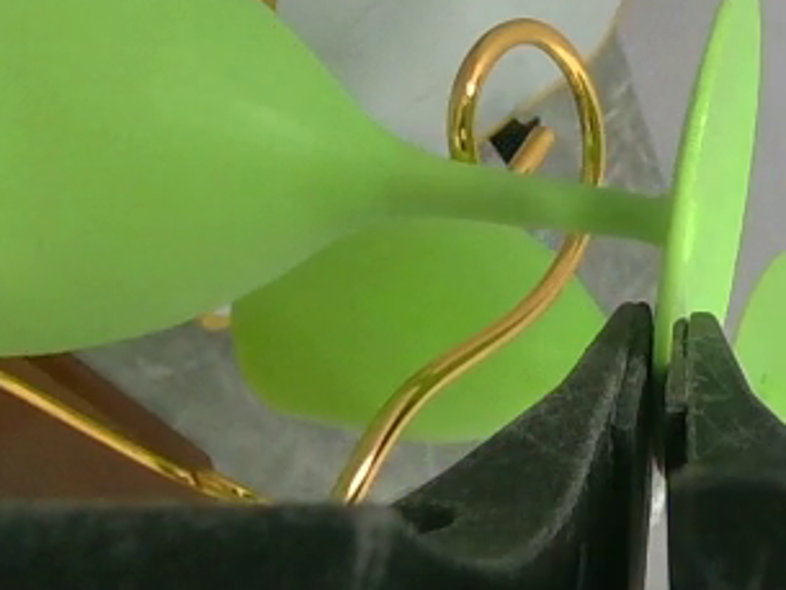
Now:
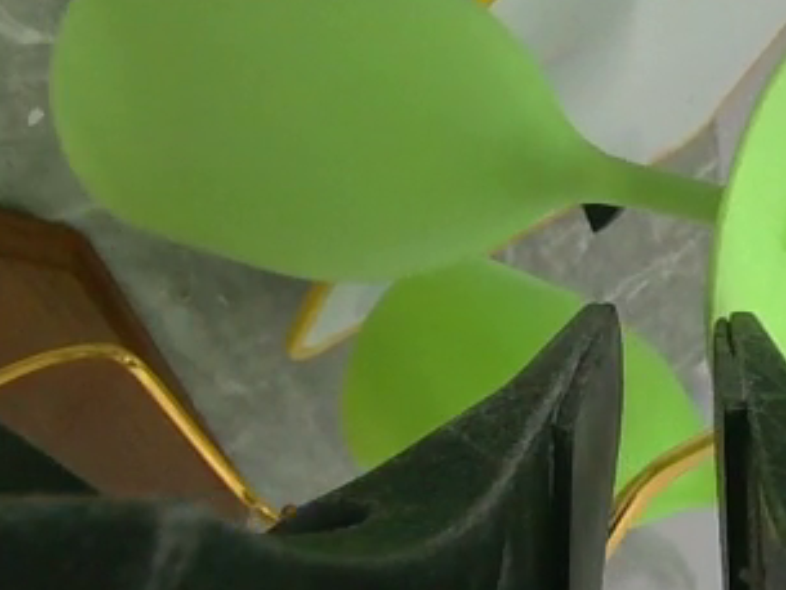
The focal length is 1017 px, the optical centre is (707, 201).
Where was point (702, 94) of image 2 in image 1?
[587, 8]
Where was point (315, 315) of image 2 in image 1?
hidden
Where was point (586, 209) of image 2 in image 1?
[494, 144]
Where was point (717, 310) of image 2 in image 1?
moved
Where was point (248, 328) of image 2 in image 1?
hidden
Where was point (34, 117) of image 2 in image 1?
out of view
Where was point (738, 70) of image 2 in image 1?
out of view
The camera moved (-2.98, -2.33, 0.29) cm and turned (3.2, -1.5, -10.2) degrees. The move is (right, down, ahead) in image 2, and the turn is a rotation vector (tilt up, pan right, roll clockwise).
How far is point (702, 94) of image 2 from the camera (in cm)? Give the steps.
Match in image 1: (587, 8)
Lens distortion: small
Corrected for the turn = (587, 8) rotated by (-3.2, 1.5, 10.2) degrees = (645, 51)
Shift in x = 645 - 702 = -57 px
Pixels from centre = 645 - 707 = -62 px
Depth = (focal length * move right - pixels from centre * move ahead) / shift = (1017 * (-2.98) - (-62) * 0.29) / (-57) = (-3030.66 - (-17.98)) / (-57) = -3012.68 / (-57) = 52.9 cm
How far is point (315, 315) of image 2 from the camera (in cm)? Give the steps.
Match in image 1: hidden, so can't triangulate
Estimated depth ~ 36.1 cm
